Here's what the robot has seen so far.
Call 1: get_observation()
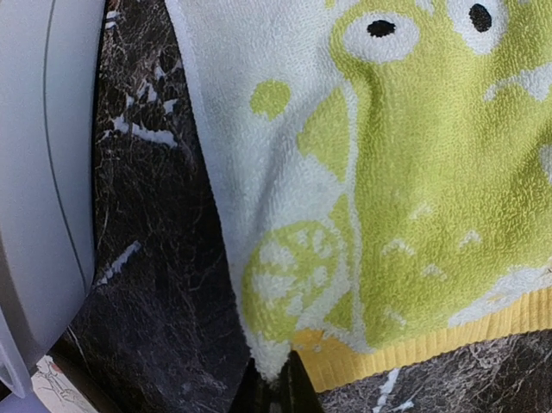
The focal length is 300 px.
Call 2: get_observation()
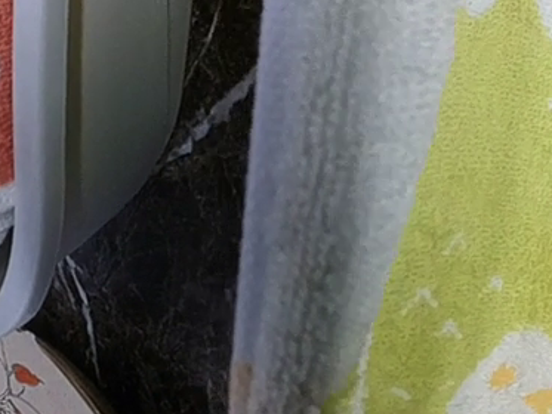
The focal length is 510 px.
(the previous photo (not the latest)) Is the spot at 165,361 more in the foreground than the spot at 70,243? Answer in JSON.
{"answer": false}
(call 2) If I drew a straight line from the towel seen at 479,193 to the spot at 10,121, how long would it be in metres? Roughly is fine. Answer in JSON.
{"answer_m": 0.11}
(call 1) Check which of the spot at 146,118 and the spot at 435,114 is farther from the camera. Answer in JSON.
{"answer": "spot at 146,118"}
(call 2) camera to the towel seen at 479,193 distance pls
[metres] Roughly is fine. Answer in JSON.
{"answer_m": 0.12}
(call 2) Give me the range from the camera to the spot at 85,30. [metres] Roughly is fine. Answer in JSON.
{"answer_m": 0.09}
